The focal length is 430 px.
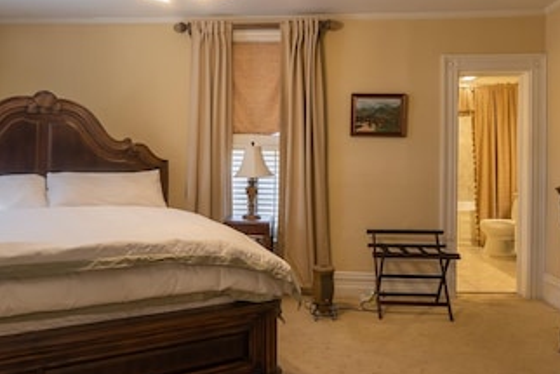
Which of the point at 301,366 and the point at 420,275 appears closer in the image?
the point at 301,366

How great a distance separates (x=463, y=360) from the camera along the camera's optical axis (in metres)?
2.64

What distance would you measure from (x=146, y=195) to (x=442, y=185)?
2548 millimetres

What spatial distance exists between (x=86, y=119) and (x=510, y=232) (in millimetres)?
4995

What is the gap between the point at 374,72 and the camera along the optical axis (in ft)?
12.5

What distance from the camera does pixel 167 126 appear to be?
4012mm

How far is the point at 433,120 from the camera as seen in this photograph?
12.5 ft

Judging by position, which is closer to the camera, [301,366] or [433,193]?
[301,366]

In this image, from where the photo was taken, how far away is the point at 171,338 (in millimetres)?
1765

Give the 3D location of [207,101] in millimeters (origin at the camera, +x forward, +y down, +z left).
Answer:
(3854, -786, 662)

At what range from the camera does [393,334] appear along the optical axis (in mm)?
3028

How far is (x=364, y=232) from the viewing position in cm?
390

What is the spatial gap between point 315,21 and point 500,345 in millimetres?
2881

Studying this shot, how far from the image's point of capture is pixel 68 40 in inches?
157

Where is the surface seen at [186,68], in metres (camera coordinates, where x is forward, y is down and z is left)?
(3.96, -1.12, 0.88)

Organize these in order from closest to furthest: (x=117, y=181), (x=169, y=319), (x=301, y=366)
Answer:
1. (x=169, y=319)
2. (x=301, y=366)
3. (x=117, y=181)

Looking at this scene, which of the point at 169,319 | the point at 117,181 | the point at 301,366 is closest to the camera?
the point at 169,319

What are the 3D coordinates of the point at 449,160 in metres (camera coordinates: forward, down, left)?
(3.79, -0.24, -1.50)

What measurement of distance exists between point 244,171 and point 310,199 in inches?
25.5

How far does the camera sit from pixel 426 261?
3.86 meters

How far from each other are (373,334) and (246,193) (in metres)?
1.64

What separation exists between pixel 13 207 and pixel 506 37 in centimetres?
420

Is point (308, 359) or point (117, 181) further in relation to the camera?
point (117, 181)
